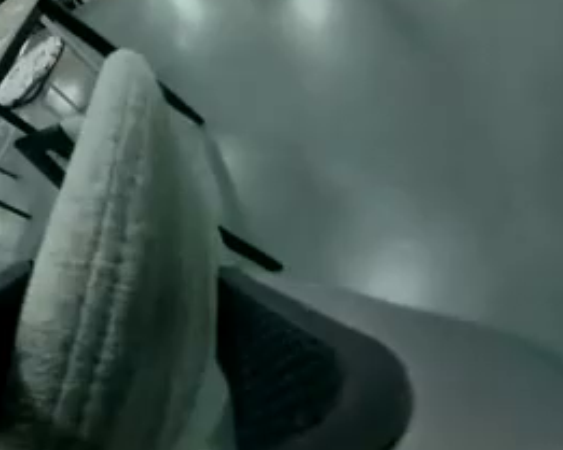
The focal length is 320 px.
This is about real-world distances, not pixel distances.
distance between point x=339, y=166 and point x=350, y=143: 78 mm
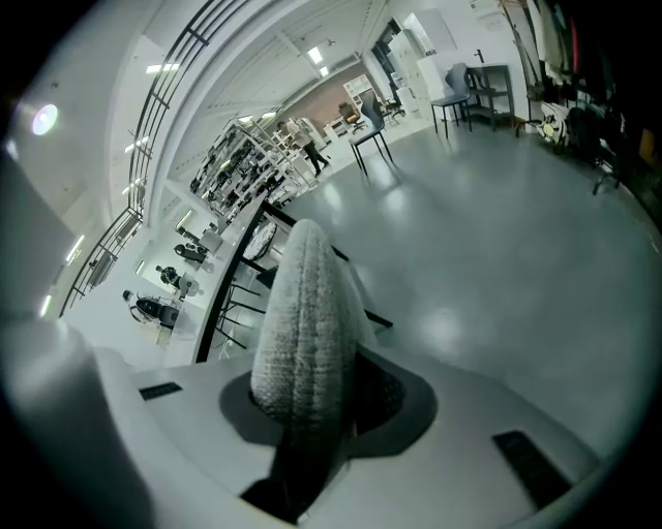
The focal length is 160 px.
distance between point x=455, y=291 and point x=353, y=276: 632 mm
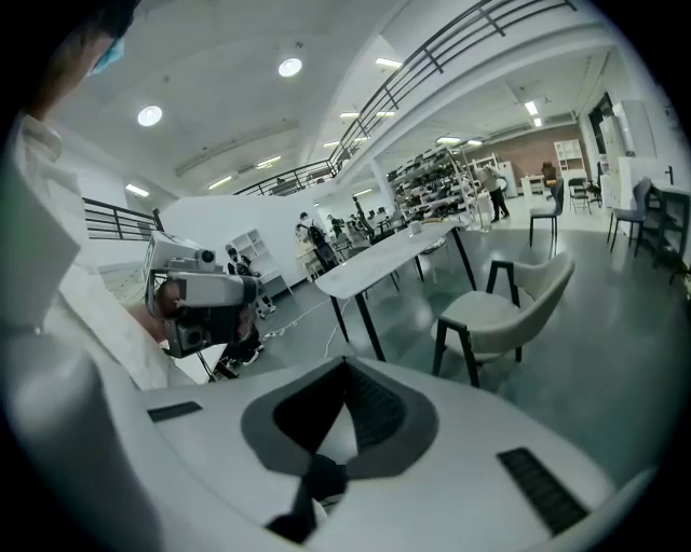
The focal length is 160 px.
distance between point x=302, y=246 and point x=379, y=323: 3188 mm
